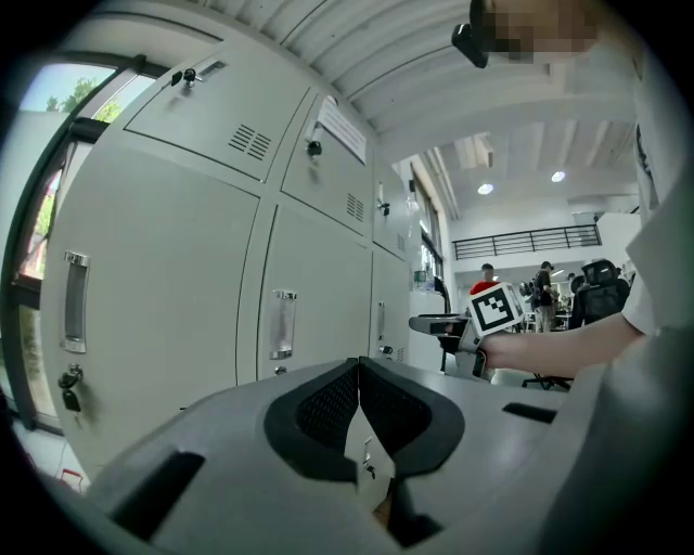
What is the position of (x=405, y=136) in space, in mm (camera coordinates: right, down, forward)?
(498, -1299, 1179)

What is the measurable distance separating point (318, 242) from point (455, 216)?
701.1 centimetres

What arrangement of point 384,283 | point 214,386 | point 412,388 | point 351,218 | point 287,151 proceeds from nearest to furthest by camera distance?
point 412,388
point 214,386
point 287,151
point 351,218
point 384,283

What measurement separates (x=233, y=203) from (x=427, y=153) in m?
5.023

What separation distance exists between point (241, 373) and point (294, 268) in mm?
186

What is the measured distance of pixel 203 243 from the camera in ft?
0.556

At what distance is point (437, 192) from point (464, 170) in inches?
44.61

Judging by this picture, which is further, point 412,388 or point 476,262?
point 476,262

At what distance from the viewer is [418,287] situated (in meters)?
0.808

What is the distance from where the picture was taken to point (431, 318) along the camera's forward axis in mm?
287

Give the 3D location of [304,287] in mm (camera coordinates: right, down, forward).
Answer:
(-83, 18, 287)

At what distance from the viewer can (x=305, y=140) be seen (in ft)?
0.995

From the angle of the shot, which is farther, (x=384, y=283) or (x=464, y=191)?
(x=464, y=191)

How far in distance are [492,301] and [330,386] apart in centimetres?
26.1

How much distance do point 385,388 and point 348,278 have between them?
1.028 ft

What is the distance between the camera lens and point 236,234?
0.205 m

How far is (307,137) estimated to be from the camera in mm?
308

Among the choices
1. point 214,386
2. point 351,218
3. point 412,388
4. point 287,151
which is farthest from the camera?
point 351,218

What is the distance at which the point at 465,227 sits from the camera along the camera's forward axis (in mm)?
5263

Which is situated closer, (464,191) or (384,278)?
(384,278)

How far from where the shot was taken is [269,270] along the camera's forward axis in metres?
0.241

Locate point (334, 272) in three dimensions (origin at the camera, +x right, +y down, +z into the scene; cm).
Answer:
(-3.4, -1.1, 34.8)

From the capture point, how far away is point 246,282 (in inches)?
8.39
